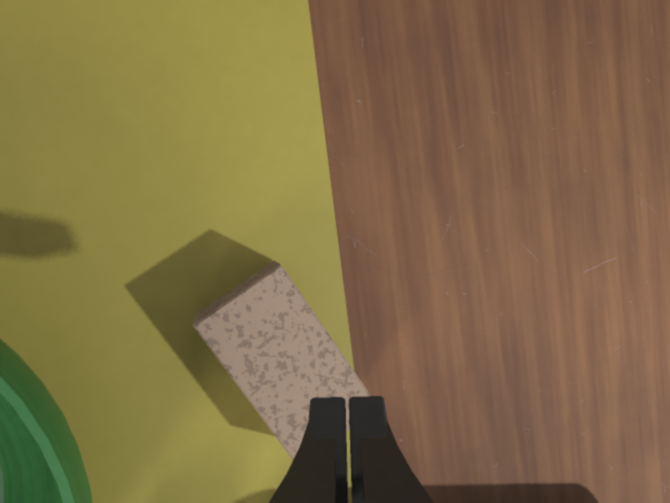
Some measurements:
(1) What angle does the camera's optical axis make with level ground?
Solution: 77°.
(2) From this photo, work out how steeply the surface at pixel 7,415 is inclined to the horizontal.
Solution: 32°.
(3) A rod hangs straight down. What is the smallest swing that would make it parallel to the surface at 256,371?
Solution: 90°.
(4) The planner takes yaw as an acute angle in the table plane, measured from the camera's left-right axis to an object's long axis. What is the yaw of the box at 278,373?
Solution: 56°.
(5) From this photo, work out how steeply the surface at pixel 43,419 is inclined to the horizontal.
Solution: 89°.
